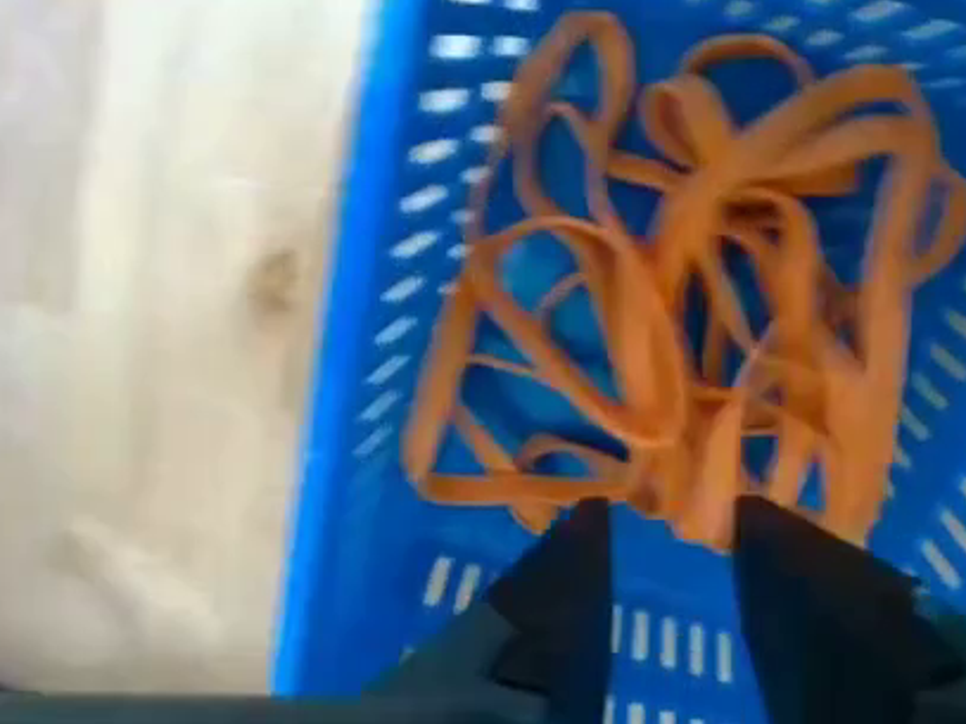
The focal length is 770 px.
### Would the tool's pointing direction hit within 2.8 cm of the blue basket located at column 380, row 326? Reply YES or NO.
NO

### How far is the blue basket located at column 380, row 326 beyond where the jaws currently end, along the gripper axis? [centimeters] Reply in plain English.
Ignoring sideways offset, the blue basket located at column 380, row 326 is ahead of the fingertips along the gripper's pointing direction by 1.0 cm.

